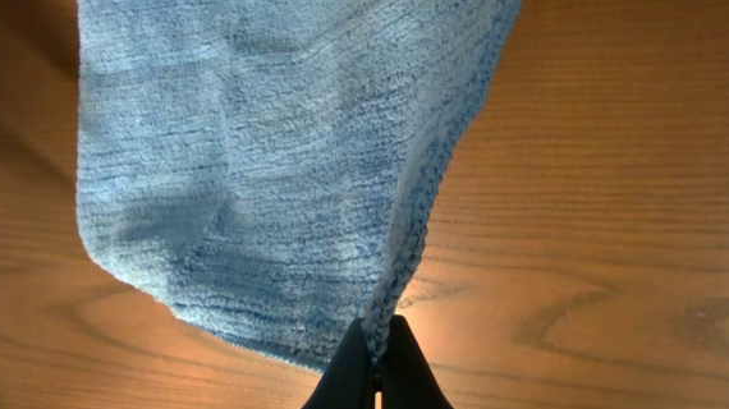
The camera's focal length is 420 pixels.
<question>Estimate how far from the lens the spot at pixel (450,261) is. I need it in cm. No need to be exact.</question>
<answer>Roughly 25 centimeters.</answer>
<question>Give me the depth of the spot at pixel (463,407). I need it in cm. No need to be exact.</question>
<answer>Its depth is about 29 centimeters.</answer>
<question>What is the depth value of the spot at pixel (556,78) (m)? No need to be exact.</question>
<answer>0.21 meters from the camera.</answer>
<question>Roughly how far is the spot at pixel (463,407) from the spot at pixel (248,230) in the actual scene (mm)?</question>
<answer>Around 190 millimeters.</answer>
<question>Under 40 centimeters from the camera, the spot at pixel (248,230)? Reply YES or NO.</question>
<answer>YES.</answer>
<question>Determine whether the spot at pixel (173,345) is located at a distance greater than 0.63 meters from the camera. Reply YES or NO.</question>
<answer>NO.</answer>
